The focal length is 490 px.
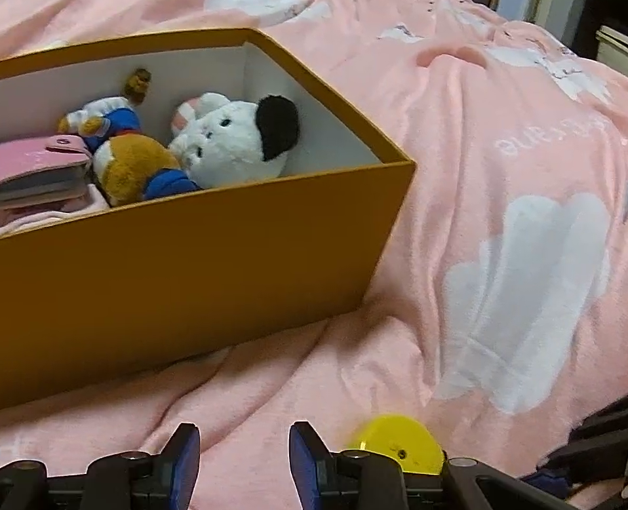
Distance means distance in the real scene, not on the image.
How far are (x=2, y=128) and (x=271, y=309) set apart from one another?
257mm

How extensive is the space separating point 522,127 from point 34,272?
32.3 cm

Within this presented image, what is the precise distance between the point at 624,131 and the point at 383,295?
26.9 centimetres

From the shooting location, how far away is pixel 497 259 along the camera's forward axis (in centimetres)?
28.2

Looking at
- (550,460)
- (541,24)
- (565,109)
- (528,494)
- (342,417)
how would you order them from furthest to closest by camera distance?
(541,24) → (565,109) → (342,417) → (550,460) → (528,494)

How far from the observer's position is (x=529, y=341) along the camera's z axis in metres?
0.265

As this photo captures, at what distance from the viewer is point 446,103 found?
15.33 inches

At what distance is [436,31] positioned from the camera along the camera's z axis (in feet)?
2.714

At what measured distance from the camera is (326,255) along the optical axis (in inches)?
10.65

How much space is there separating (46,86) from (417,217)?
0.946 feet

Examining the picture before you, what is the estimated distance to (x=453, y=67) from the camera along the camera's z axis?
46.2 cm

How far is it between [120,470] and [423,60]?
1.602 feet

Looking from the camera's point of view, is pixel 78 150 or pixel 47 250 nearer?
pixel 47 250

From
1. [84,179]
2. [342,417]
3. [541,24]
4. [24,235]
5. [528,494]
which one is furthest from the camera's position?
[541,24]

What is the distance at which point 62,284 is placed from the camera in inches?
7.46

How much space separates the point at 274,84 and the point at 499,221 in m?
0.199

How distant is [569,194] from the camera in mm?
284

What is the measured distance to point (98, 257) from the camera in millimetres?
190

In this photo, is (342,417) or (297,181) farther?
(342,417)

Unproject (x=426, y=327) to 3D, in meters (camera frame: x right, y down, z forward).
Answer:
(0.070, 0.043, 0.293)

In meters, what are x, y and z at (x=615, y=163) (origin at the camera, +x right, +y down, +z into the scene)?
(0.217, -0.071, 0.298)

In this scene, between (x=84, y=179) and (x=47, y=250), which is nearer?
(x=47, y=250)

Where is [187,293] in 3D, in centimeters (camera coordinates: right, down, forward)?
(-6.2, 1.8, 23.4)
